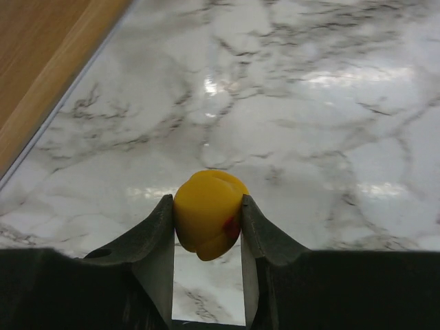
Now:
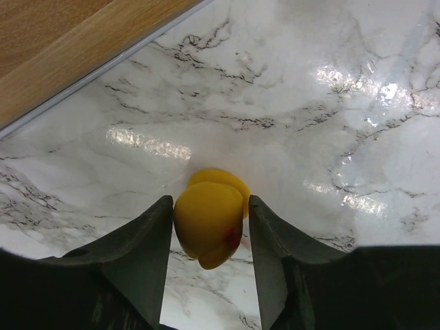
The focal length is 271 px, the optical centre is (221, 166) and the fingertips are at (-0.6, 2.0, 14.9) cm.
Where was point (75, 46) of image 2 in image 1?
[11, 130]
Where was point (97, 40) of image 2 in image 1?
[22, 122]
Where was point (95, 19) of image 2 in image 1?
[17, 111]
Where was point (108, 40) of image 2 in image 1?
[28, 120]
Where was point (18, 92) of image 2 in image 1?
out of view
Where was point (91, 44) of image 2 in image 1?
[20, 126]
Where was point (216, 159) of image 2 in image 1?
[122, 175]
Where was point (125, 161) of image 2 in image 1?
[67, 195]
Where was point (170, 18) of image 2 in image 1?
[59, 95]
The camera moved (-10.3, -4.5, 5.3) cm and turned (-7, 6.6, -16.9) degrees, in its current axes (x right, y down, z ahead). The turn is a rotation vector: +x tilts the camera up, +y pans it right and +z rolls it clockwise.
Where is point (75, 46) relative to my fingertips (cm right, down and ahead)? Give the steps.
Match in image 1: (11, 130)
Lens distortion: small
Without the rotation = (11, 130) rotated by (7, -6.6, 16.9) degrees = (-25, 16)
Shift in x = -25 − 75 = -100 px
Pixels from centre = -25 − 221 = -246 px
Depth = (focal length × move right − pixels from centre × move ahead) / shift = (271 × (-10.3) − (-246) × 5.3) / (-100) = (-2791.3 − (-1303.8)) / (-100) = -1487.5 / (-100) = 14.9 cm
Right of the camera ≈ -8.2 cm
Down from the camera ≈ -6.7 cm
From the fingertips = (right, down, depth) − fingertips = (-8.2, -6.7, 14.9) − (-0.6, 2.0, 14.9) = (-7.6, -8.7, 0.0) cm
Would the fingertips close on that exact spot? no
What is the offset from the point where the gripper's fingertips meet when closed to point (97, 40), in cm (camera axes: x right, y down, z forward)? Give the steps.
Match in image 1: (22, 122)
Lens distortion: small
Without the rotation = (22, 122) rotated by (7, -6.6, 16.9) degrees = (-10, 11)
Shift in x = -10 − 97 = -107 px
Pixels from centre = -10 − 221 = -231 px
Depth = (focal length × move right − pixels from centre × move ahead) / shift = (271 × (-10.3) − (-231) × 5.3) / (-107) = (-2791.3 − (-1224.3)) / (-107) = -1567 / (-107) = 14.6 cm
Right of the camera ≈ -6.9 cm
Down from the camera ≈ -6.9 cm
From the fingertips = (right, down, depth) − fingertips = (-6.9, -6.9, 14.6) − (-0.6, 2.0, 14.9) = (-6.3, -8.9, -0.3) cm
Would the fingertips close on that exact spot? no
